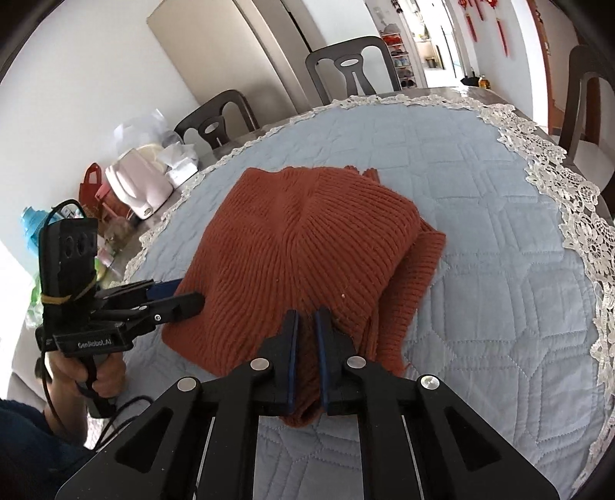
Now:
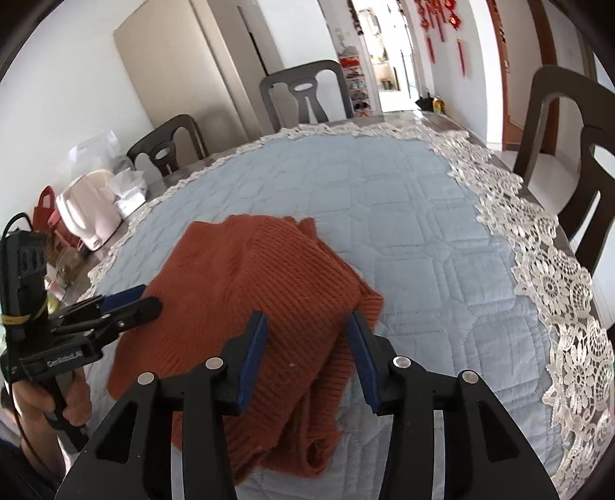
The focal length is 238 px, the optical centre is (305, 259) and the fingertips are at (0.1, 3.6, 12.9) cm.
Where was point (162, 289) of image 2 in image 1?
[219, 234]
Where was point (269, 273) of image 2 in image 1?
[332, 216]
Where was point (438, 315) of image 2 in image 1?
[497, 259]
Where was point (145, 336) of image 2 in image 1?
[201, 282]
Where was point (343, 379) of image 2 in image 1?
[412, 307]
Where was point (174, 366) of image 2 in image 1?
[232, 308]
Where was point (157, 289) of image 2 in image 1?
[214, 236]
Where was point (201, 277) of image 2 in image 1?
[261, 221]
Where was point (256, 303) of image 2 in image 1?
[321, 245]
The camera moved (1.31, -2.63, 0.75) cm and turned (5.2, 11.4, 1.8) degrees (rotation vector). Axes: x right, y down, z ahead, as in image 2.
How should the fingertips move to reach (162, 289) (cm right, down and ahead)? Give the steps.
Same point in image 1: (219, 234)
Lens distortion: too large to triangulate
Depth ≈ 16.5 cm
Right of the camera ≈ -11.4 cm
Down from the camera ≈ 2.4 cm
Offset = (right, down, depth) − fingertips = (-11.4, 2.4, 16.5) − (0.1, 3.6, 12.9) = (-11.5, -1.2, 3.6) cm
If I closed now, would that point be between the fingertips? no
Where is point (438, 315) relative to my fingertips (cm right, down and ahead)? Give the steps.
Same point in image 1: (497, 259)
Lens distortion: too large to triangulate
Depth ≈ 12.5 cm
Right of the camera ≈ 8.1 cm
Down from the camera ≈ 3.4 cm
Offset = (right, down, depth) − fingertips = (8.1, 3.4, 12.5) − (0.1, 3.6, 12.9) = (8.0, -0.2, -0.4) cm
If I closed now, would that point be between the fingertips? no
